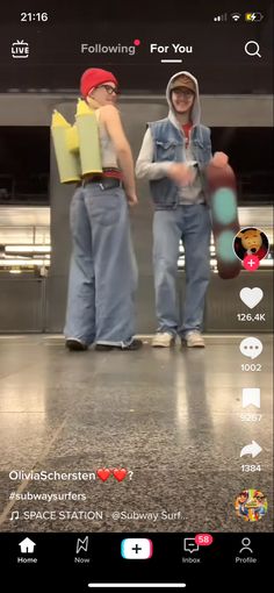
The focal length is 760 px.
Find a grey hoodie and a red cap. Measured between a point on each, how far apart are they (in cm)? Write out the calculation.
Grey hoodie: pixel (164, 165), depth ≈ 485.2 cm
Red cap: pixel (95, 79), depth ≈ 462.4 cm
Gap in the image plane ≈ 64.0 cm
Depth gap = 485.2 − 462.4 = 22.8 cm
Straight-line distance = √(gap in the image plane² + depth gap²) = √(64.0² + 22.8²) = 67.9 cm
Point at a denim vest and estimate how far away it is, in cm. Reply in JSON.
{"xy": [175, 155], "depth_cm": 490.2}
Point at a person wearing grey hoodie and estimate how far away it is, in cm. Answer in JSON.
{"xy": [180, 208], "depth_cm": 493.5}
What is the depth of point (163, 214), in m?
4.98
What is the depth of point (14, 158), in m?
4.62
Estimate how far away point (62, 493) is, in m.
4.24
